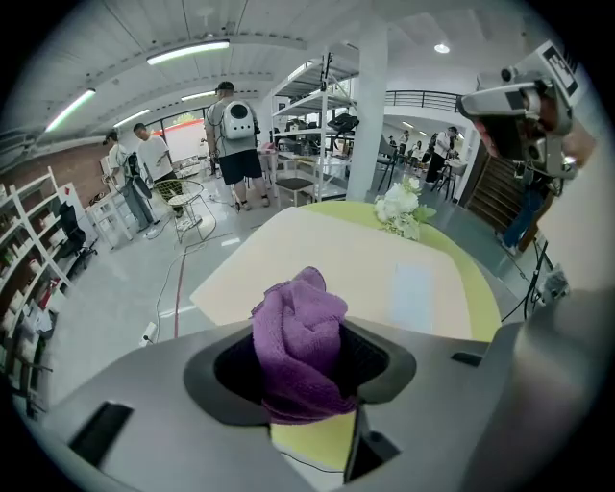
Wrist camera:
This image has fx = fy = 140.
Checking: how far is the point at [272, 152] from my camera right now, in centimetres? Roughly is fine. 182
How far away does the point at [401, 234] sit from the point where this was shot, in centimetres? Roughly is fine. 32
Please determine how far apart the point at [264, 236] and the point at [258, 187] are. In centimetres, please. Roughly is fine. 197
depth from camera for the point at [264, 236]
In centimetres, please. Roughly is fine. 21
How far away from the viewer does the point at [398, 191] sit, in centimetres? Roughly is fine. 28
